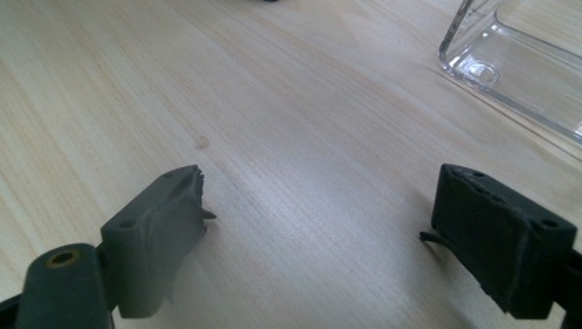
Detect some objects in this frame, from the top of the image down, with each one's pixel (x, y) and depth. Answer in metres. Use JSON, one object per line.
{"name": "clear plastic container", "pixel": [525, 56], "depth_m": 0.139}
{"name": "black object", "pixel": [522, 254], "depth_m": 0.070}
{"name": "black object", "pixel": [139, 257], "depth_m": 0.070}

